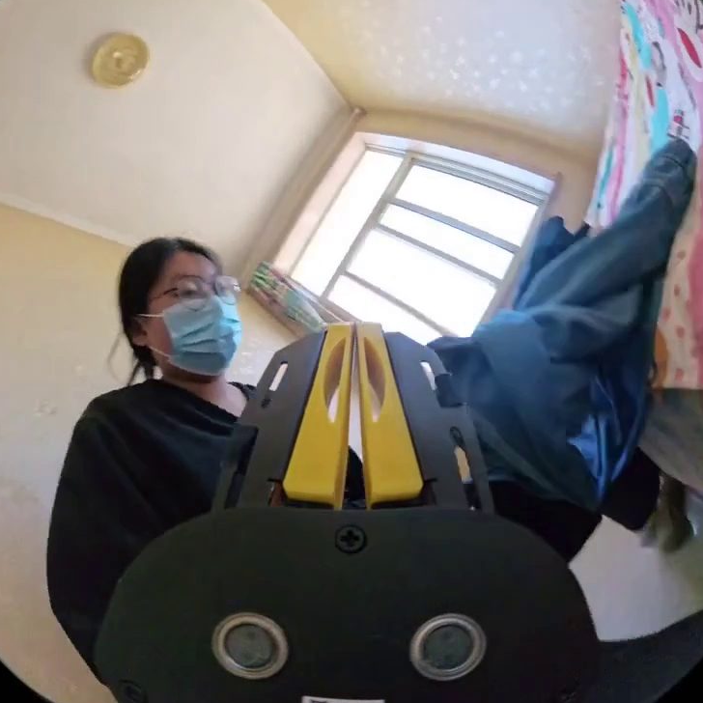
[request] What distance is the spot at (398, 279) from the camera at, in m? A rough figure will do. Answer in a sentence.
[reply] The depth is 1.8 m.
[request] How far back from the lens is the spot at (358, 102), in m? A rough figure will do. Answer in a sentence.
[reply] That's 1.7 m.
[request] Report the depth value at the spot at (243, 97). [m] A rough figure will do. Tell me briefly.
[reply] 1.3 m from the camera.
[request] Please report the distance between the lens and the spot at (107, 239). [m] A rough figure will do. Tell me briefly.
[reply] 1.2 m or so.
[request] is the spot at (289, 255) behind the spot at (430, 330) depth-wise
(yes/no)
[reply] Yes
